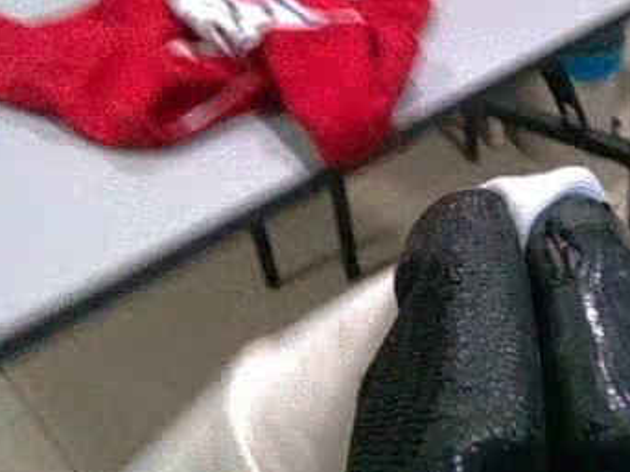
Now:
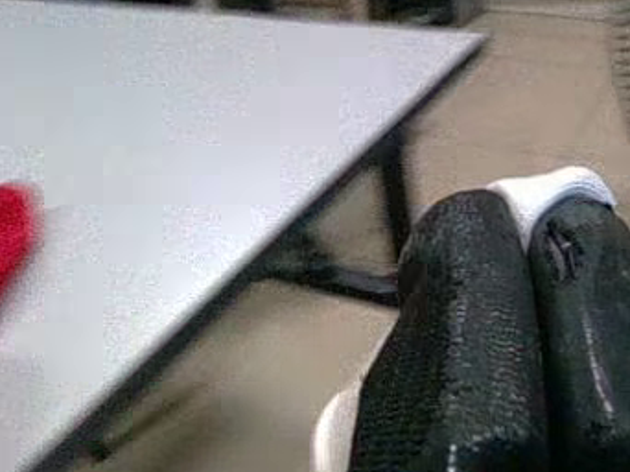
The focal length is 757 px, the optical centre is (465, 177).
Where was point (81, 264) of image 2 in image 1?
[454, 31]
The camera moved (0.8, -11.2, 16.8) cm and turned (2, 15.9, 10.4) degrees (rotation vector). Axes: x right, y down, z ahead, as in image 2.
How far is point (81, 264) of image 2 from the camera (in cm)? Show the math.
In image 1: (454, 31)
Lens distortion: small
Without the rotation = (454, 31) rotated by (-2, -15.9, -10.4) degrees = (214, 76)
Disparity in y = 76 - 264 = -188 px
Pixels from centre = 76 - 177 = -101 px
Depth = (focal length * move down - pixels from centre * move ahead) / disparity = (757 * (-11.2) - (-101) * 16.8) / (-188) = (-8478.4 - (-1696.8)) / (-188) = -6781.6 / (-188) = 36.1 cm
